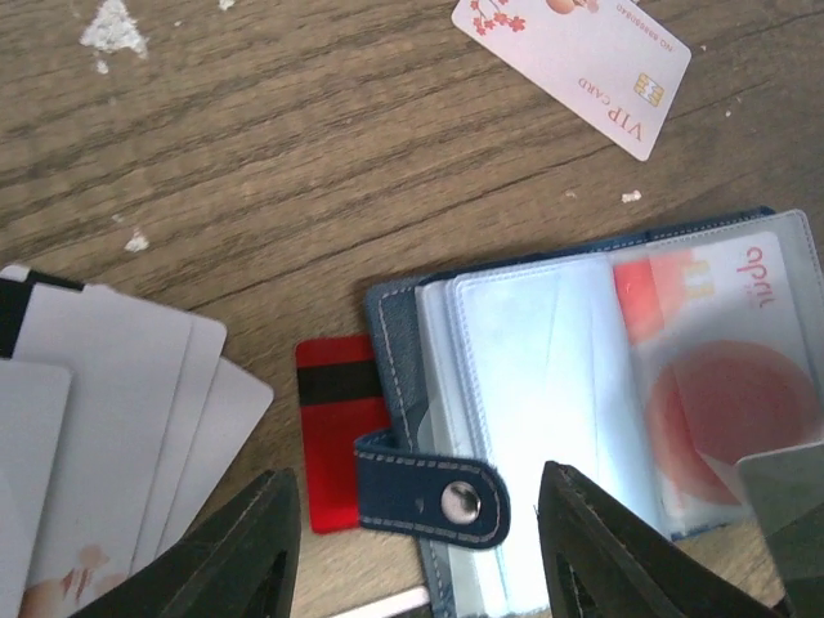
Q1. The card holder at [541, 386] never gets reached by a sideways scan starting at the image centre if the scan goes which way, right or left? Answer in JSON.
A1. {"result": "left"}

Q2. In the camera view, which side of the white VIP card at [573, 58], left or right, faces toward the gripper? Answer in JSON.
A2. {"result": "left"}

Q3. With image rows numbered from the top starting at zero, is the row number of the white VIP card at [573, 58] larger than that of the red disc? Answer in JSON.
A3. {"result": "no"}

Q4. To have a horizontal scan of the image reach the red striped card at [332, 425] only after the white VIP card at [573, 58], should it begin at the right or left edge? Answer in JSON.
A4. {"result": "right"}

Q5. From the camera's view, to catch the red disc before it topples sideways into the red striped card at [332, 425], put the support on its left or right side? Answer in JSON.
A5. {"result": "left"}

Q6. Laying a cloth over one half of the frame, right or left, which half leaves the part of the card holder at [541, 386] covered? Answer in JSON.
A6. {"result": "right"}

